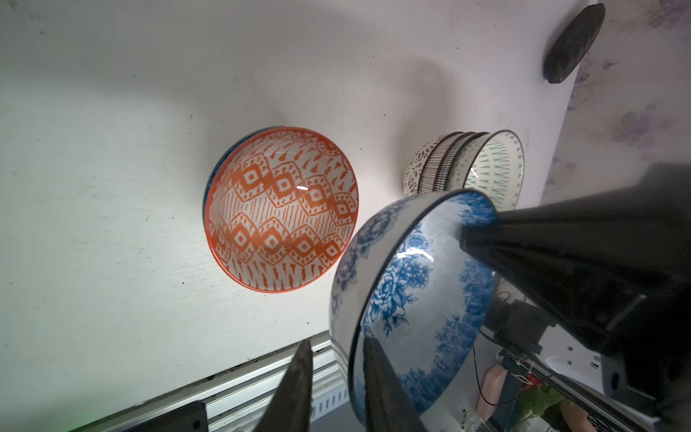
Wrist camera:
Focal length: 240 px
1. Can you tell me which is farther away, point (412, 41) or point (171, 173)?
point (412, 41)
2. What's the depth to point (95, 263)? In cm, please.
18.2 cm
3. From this vantage point, how far off is point (201, 97)? In cm, please.
19.0 cm
